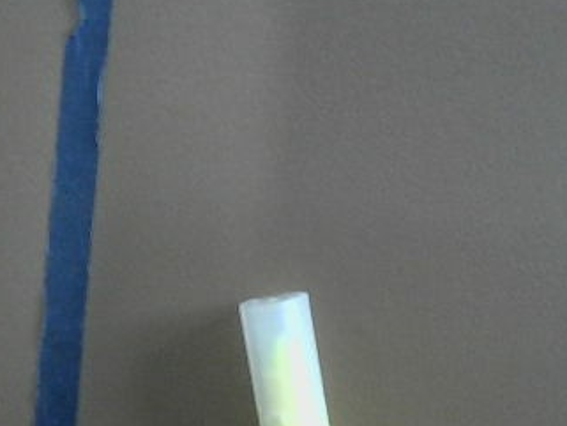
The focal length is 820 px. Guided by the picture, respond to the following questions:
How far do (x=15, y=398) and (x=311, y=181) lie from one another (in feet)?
0.28

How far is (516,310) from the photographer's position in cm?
18.8

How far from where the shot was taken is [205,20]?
0.19 metres

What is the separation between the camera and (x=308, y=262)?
190 millimetres

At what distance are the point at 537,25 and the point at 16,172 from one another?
12.5 cm

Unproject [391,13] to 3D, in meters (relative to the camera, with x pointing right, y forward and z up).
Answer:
(0.025, 0.188, 0.046)

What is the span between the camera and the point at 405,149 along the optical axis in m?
0.19

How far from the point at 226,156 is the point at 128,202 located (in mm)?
25

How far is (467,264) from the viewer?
18.8cm

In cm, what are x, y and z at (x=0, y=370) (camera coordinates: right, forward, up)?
(-6.5, 19.5, -3.6)

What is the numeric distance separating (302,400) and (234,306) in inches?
1.10

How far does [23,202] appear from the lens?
0.636 ft

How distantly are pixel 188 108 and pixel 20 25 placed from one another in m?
0.04

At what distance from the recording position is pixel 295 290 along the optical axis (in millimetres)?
191

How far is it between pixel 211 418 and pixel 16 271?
56 mm

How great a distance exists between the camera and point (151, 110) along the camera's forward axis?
0.628 feet

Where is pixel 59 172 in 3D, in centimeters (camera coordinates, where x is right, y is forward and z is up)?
(-5.1, 19.3, 0.9)

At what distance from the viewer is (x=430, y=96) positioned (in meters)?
0.19
